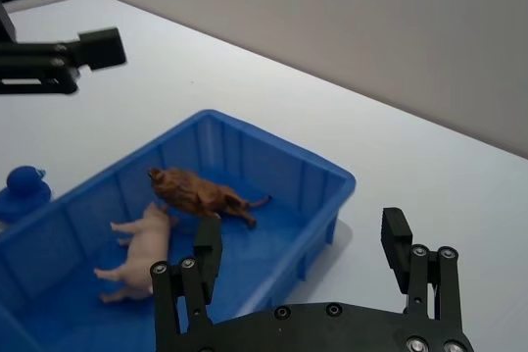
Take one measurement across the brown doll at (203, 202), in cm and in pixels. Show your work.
Physical size ~ 3.2 cm
Edge pixels: (199, 216), (210, 181)
Size in the image = sqrt((210 - 199)**2 + (216 - 181)**2) = 37 px
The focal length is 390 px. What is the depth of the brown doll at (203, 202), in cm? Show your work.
Depth = focal length * physical size / size in the image = 390 * 3.2 / 37 = 33.7 cm
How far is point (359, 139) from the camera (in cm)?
49.4
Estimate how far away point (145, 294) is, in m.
0.296
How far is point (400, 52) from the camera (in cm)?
52.6
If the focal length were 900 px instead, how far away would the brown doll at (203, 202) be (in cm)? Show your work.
Depth = focal length * physical size / size in the image = 900 * 3.2 / 37 = 77.8 cm
